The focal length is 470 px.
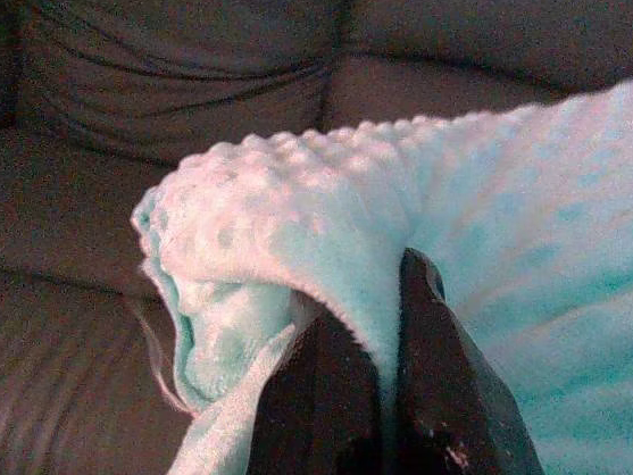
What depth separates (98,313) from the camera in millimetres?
542

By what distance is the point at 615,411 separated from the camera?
0.084 metres

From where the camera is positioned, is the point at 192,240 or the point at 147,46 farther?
the point at 147,46

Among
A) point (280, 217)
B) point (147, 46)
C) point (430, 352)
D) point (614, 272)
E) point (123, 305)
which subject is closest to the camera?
point (430, 352)

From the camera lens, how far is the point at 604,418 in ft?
0.275

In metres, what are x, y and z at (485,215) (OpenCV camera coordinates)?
(0.049, -0.006, 0.131)

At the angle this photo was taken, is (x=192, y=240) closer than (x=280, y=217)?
No

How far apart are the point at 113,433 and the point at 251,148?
15.97 inches

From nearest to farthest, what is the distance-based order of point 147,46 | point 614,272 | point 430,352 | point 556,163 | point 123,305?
1. point 430,352
2. point 614,272
3. point 556,163
4. point 123,305
5. point 147,46

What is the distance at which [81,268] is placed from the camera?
1.928 ft

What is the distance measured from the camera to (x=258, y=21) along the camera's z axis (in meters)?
0.729

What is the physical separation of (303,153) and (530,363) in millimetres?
78

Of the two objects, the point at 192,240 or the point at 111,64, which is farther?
the point at 111,64

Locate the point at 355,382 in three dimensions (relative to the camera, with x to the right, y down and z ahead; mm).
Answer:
(5, 20, 63)

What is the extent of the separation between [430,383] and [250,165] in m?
0.086

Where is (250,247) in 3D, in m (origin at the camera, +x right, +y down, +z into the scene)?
(-0.013, 0.002, 0.090)

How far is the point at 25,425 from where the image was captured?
43.8cm

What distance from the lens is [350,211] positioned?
91 millimetres

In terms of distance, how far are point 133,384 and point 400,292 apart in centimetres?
46.9

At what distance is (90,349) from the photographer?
0.499 metres

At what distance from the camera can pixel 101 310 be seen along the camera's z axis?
547 millimetres

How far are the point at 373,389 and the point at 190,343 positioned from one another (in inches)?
2.96
